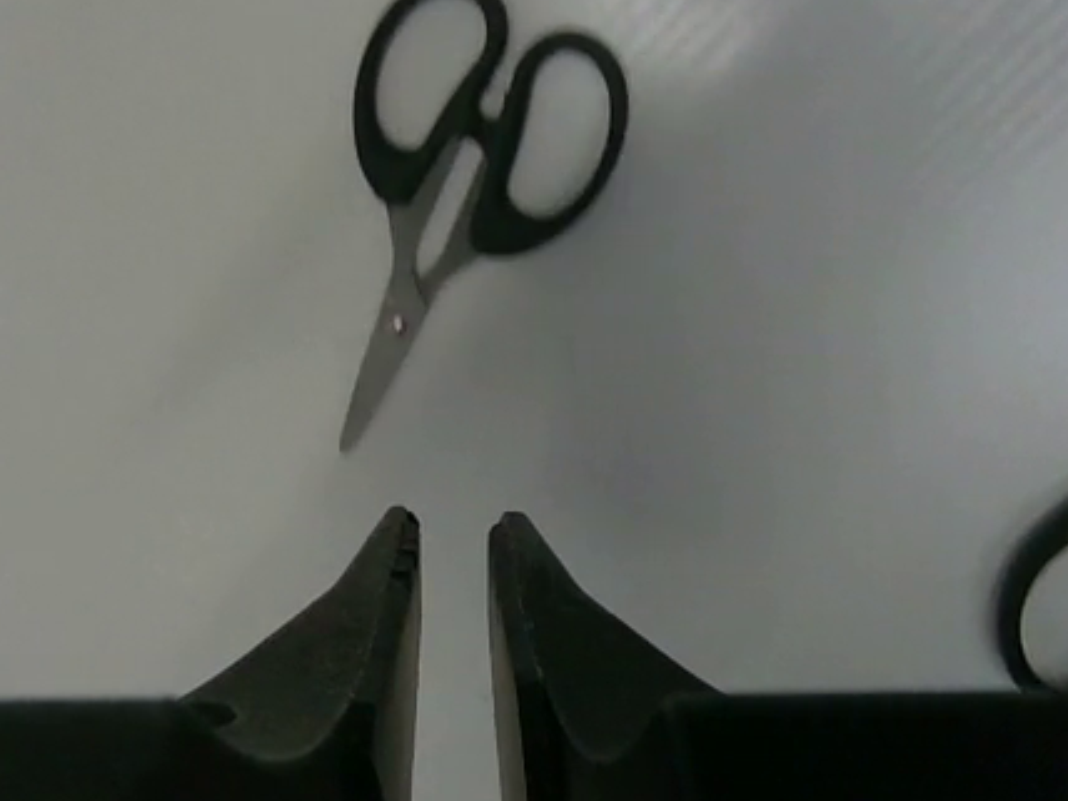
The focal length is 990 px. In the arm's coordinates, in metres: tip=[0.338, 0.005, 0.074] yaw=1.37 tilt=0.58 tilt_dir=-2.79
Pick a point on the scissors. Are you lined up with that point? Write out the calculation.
Scissors: at (407, 180)
Where the gripper would land: (575, 360)
Gap right in the image ~ -0.039 m
Gap up in the image ~ 0.039 m
Image right, in the arm's axes = (cos(yaw), sin(yaw)) = (cos(1.37), sin(1.37)) = (0.199, 0.980)
Image up, in the arm's axes = (-sin(yaw), cos(yaw)) = (-0.980, 0.199)
Move = gap right * image right + gap up * image up = -0.039 * (0.199, 0.980) + 0.039 * (-0.980, 0.199) = (-0.046, -0.030) m
New position = tip + move = (0.338, 0.005) + (-0.046, -0.030) = (0.292, -0.025) m
Distance to move = sqrt((-0.046)**2 + (-0.030)**2) = 0.055 m
Lined up (within 0.02 m)? 0.055 >= 0.02, so no
